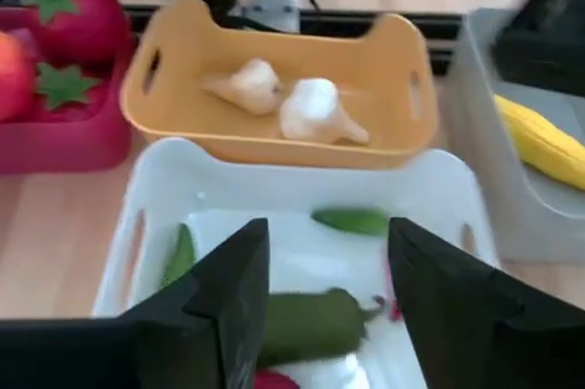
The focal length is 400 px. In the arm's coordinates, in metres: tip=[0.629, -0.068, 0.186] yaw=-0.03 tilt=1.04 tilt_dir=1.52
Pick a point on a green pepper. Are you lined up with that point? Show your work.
Green pepper: at (312, 322)
Where the gripper would land if lowered vertically: (295, 376)
Offset right in the image ≈ 0.006 m
Offset up in the image ≈ 0.021 m
Image right, in the arm's axes = (cos(yaw), sin(yaw)) = (cos(-0.03), sin(-0.03)) = (1.000, -0.030)
Image up, in the arm's axes = (-sin(yaw), cos(yaw)) = (0.030, 1.000)
Move = offset right × image right + offset up × image up = 0.006 × (1.000, -0.030) + 0.021 × (0.030, 1.000) = (0.007, 0.021) m
Target = tip + move = (0.629, -0.068) + (0.007, 0.021) = (0.636, -0.047) m
Length of the move = √(0.007² + 0.021²) = 0.022 m
Lined up (within 0.02 m)? 0.022 ≥ 0.02, so no
